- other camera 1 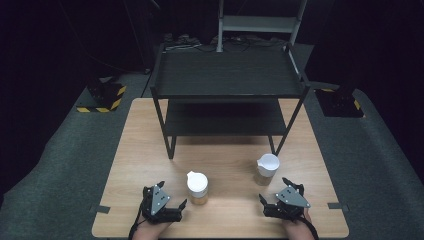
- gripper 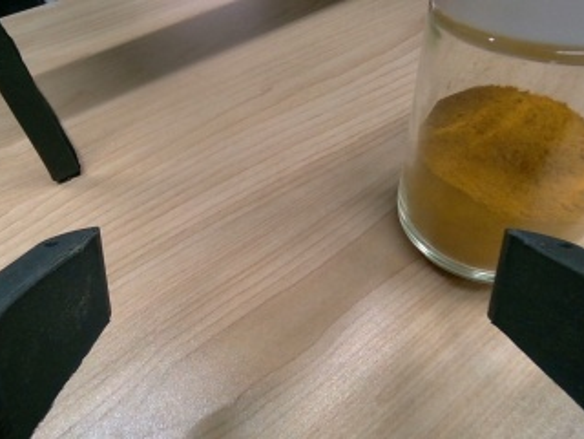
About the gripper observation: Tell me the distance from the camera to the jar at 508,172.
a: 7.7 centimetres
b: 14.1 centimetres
b
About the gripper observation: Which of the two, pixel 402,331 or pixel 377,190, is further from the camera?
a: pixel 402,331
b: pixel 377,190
b
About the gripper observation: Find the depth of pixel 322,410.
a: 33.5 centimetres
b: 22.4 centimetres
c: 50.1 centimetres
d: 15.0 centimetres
d
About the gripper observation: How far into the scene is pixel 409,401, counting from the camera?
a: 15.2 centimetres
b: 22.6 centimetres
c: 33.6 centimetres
a
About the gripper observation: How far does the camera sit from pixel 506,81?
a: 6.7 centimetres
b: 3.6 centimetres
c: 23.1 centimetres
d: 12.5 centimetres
d
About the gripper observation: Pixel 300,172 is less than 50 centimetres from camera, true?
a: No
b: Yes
b
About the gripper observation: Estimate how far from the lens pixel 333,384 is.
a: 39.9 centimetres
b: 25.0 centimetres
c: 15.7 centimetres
c
